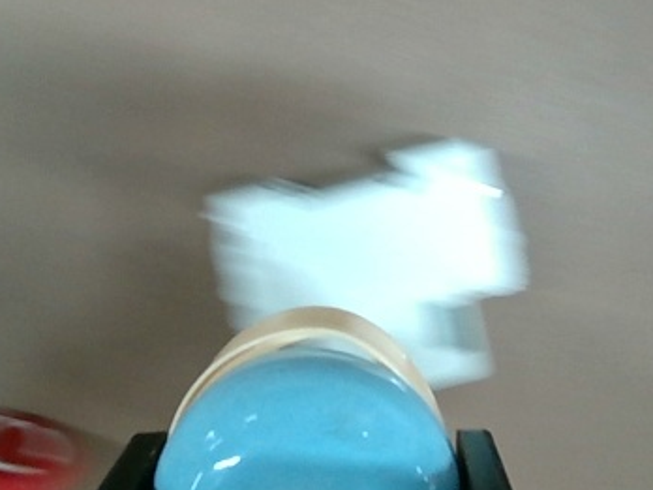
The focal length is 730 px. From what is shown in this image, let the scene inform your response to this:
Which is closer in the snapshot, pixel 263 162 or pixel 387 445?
pixel 387 445

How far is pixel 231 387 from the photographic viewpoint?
0.132 meters

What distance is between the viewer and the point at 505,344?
0.817ft

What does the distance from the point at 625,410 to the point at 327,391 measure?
0.165 metres

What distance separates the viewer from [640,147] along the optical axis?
23.8cm

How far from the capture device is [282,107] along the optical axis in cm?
23.5

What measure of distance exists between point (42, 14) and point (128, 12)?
0.027m

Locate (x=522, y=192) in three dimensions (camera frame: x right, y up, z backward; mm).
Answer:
(66, 18, -240)

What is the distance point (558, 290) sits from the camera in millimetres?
246

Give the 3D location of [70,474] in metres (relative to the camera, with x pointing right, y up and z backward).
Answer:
(-0.080, -0.072, -0.236)

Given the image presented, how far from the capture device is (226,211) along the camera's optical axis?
24.1 cm

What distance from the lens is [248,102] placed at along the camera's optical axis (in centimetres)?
23.5

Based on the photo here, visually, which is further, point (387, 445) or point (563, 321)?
point (563, 321)

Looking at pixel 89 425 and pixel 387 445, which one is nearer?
pixel 387 445

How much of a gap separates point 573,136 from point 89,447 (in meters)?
0.195

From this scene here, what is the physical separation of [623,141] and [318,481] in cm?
16.8

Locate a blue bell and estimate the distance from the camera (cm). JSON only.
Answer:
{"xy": [308, 487], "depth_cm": 12.6}

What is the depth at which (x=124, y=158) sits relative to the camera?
238 mm
